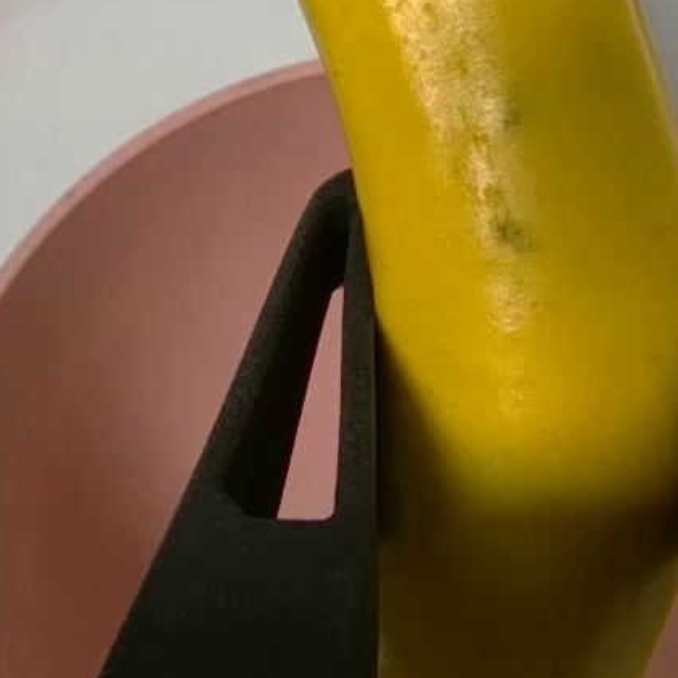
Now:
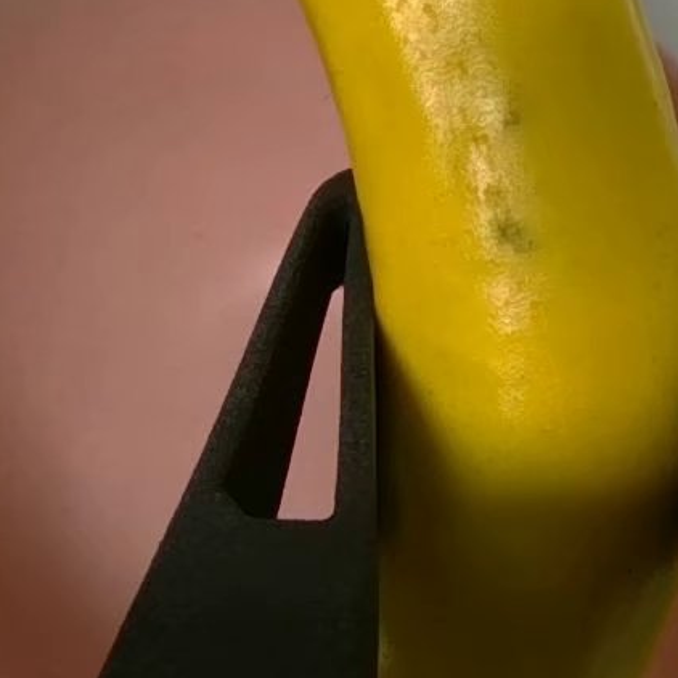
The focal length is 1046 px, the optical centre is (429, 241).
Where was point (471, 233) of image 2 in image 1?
moved
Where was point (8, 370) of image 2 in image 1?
[177, 435]
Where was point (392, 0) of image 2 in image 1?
moved
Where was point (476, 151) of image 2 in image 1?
moved
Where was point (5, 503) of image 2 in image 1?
hidden
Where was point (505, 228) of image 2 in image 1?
moved
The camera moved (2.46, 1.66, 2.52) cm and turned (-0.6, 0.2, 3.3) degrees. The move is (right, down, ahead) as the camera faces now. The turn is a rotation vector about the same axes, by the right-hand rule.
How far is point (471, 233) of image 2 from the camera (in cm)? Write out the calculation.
Match in image 1: it moved, so can't triangulate
Estimated depth: about 8.6 cm
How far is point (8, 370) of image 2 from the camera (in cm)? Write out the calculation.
Match in image 1: (177, 435)
Lens distortion: small
Without the rotation = (177, 435) rotated by (0.6, -0.2, -3.3) degrees = (185, 438)
Parallax in x = 185 - 8 = 177 px
Pixels from centre = 185 - 429 = -244 px
Depth = (focal length * move right - pixels from centre * move ahead) / parallax = (1046 * 2.46 - (-244) * 2.52) / 177 = (2573.16 - (-614.88)) / 177 = 3188.04 / 177 = 18.0 cm
